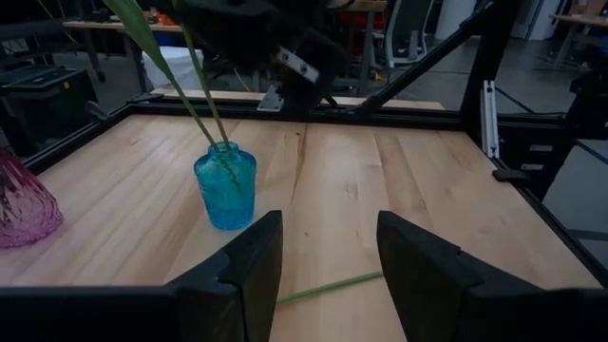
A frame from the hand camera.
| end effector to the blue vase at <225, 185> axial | 208 mm |
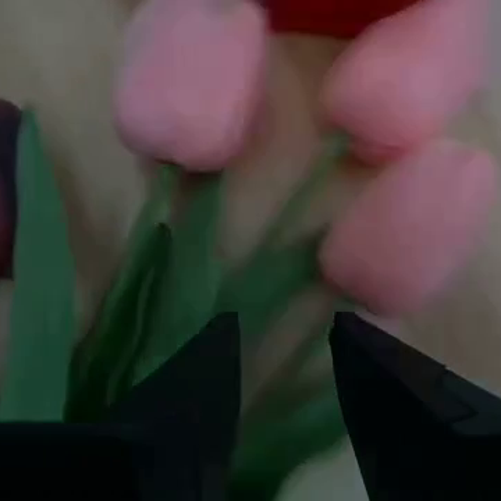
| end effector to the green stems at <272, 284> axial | 19 mm |
